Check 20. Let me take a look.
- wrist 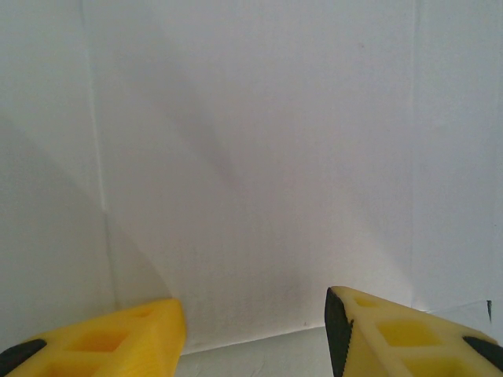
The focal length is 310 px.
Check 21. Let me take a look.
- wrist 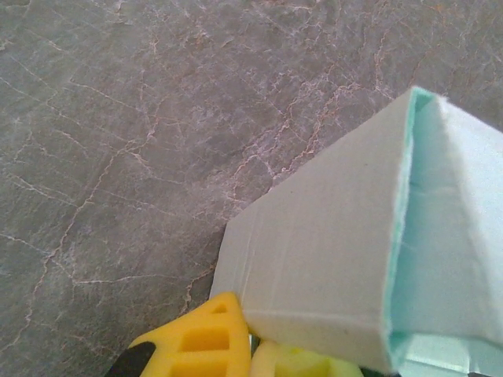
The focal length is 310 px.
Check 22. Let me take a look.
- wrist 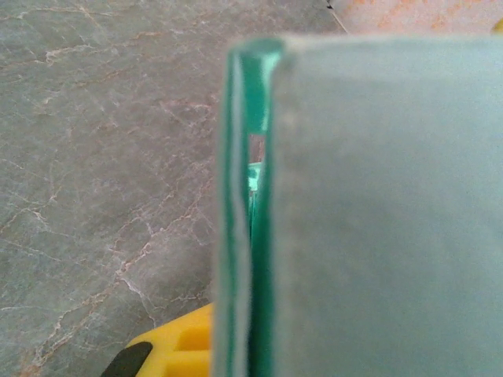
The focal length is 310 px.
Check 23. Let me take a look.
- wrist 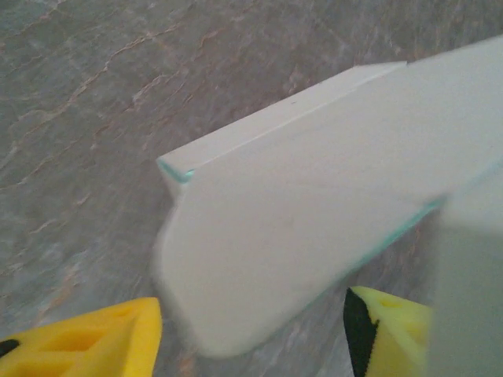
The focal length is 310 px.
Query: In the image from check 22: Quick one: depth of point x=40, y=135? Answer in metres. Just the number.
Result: 0.196
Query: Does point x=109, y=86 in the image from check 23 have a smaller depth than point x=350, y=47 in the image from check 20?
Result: No.
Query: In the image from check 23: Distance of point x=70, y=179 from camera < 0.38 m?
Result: Yes.
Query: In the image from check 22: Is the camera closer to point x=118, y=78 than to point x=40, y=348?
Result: No.
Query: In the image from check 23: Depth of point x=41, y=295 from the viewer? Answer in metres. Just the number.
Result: 0.210
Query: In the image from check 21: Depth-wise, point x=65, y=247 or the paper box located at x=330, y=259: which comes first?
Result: paper box located at x=330, y=259
